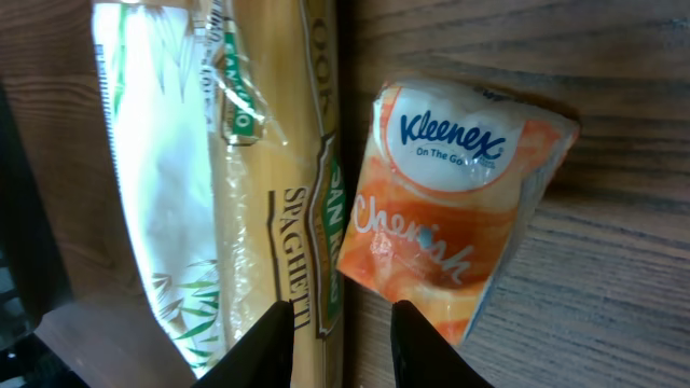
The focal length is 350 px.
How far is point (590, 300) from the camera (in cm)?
11.2
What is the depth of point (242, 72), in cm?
9.1
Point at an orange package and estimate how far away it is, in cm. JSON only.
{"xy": [468, 147], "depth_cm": 8.9}
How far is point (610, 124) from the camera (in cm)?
9.7
